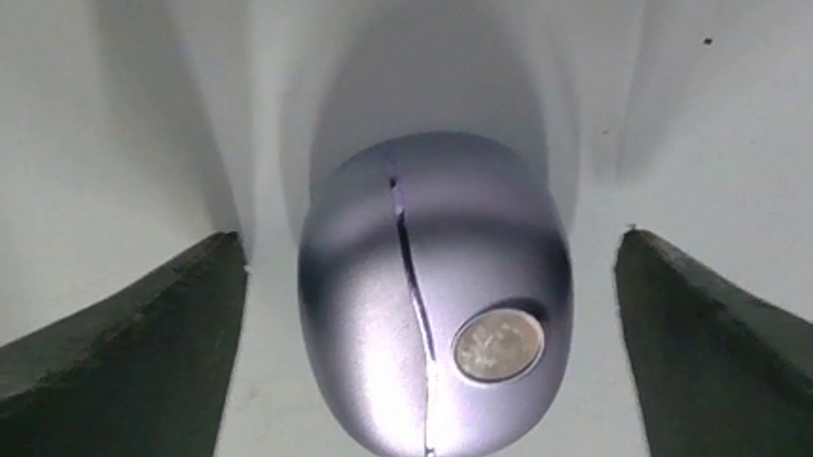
Do you know how wide the small round metallic disc at (499, 342) is (centimetres)?
Answer: 1.5 centimeters
Estimate the camera's range to the small round metallic disc at (499, 342).
a: 6.6 centimeters b: 13.5 centimeters
Answer: b
